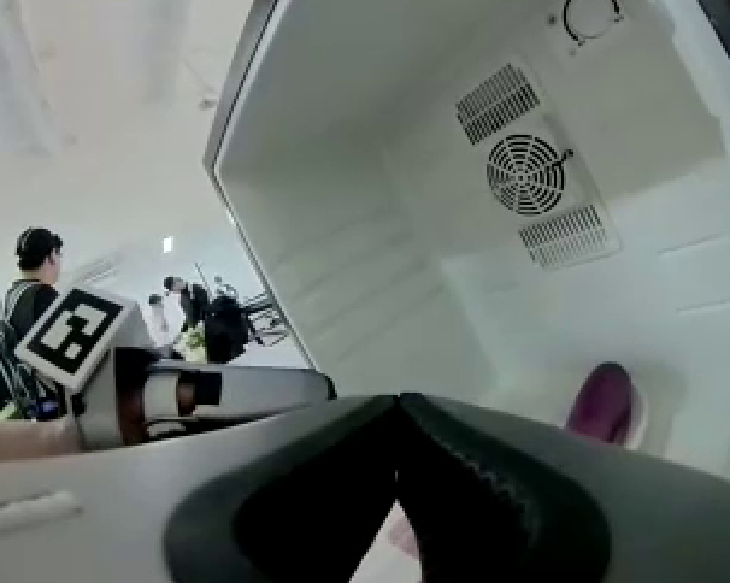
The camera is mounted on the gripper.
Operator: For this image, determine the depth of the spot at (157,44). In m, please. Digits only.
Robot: 2.82
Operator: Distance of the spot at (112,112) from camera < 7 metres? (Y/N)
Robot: Y
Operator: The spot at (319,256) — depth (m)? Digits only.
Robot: 0.41
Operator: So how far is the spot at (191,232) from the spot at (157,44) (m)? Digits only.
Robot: 2.61
